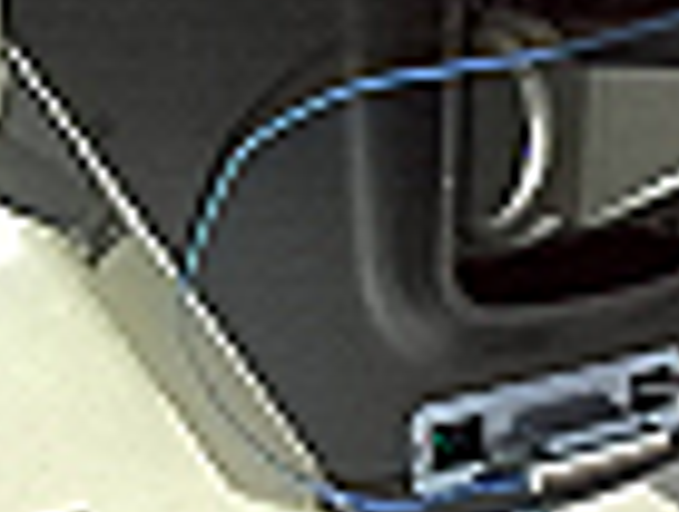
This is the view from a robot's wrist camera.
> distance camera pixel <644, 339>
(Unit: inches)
24.3 in
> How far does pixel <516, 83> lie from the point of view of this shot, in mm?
441 mm
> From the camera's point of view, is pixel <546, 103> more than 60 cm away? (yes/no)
no
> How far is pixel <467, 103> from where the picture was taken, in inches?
18.4 in
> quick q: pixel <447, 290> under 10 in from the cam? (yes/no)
no
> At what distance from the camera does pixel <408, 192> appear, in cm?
48.2 cm
